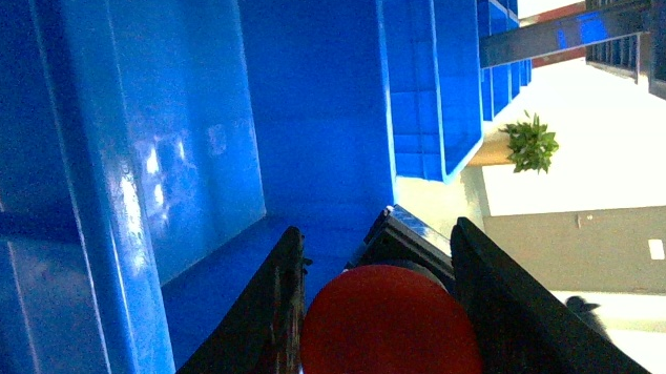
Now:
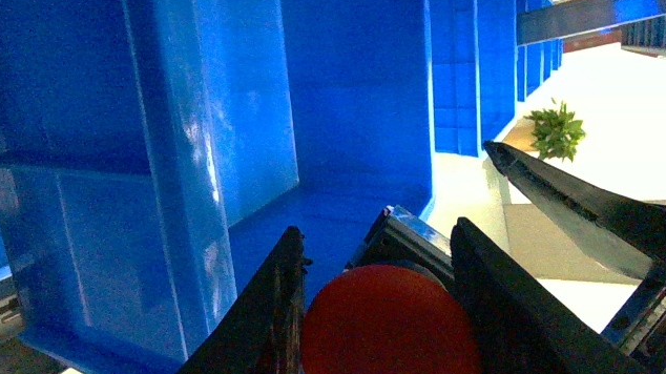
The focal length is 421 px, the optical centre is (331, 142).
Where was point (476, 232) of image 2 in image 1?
on the gripper
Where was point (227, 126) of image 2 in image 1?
[189, 164]
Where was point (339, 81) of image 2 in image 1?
[302, 114]
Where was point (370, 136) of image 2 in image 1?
[334, 166]
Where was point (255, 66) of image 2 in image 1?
[219, 103]
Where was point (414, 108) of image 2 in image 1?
[374, 139]
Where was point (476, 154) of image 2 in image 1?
[441, 178]
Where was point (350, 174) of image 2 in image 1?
[316, 204]
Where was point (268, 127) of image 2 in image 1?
[233, 162]
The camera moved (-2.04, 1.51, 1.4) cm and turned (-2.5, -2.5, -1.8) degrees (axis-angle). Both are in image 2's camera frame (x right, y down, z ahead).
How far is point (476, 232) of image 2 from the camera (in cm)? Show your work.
Same point in image 1: it moves with the camera, so can't triangulate
Depth ≈ 9.2 cm
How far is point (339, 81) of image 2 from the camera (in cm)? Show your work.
Same point in image 1: (302, 114)
Lens distortion: small
Corrected for the turn = (302, 114) rotated by (2.5, 2.5, 1.8) degrees = (322, 95)
Parallax in x = 322 − 339 = -17 px
Pixels from centre = 322 − 331 = -9 px
Depth = (focal length × move right − pixels from centre × move ahead) / parallax = (421 × (-2.04) − (-9) × 1.4) / (-17) = (-858.84 − (-12.6)) / (-17) = -846.24 / (-17) = 49.8 cm
